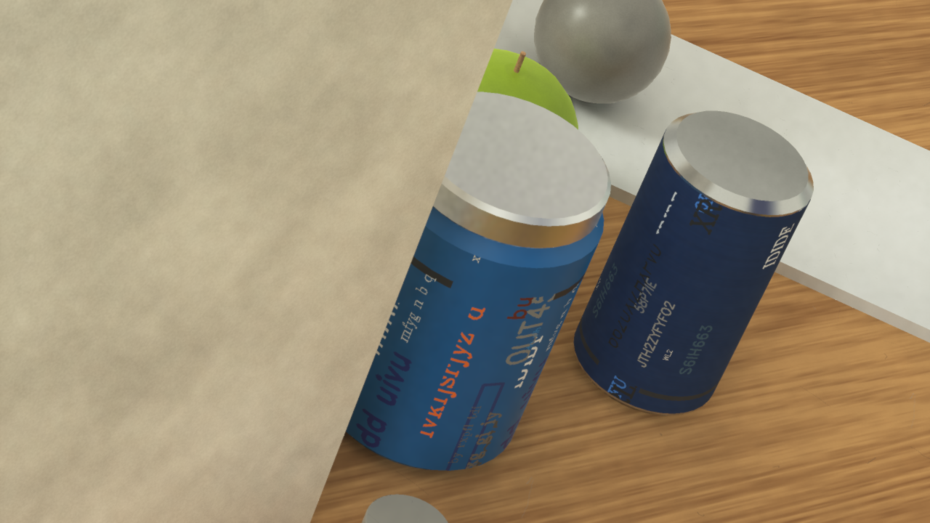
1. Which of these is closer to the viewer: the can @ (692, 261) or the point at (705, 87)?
The can @ (692, 261)
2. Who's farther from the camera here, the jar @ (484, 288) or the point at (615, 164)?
The point at (615, 164)
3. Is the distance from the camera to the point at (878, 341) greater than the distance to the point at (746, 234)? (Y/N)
Y
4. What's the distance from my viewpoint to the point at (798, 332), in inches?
46.9 in
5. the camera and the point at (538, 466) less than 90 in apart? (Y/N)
Y
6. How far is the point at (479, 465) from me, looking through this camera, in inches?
41.5 in
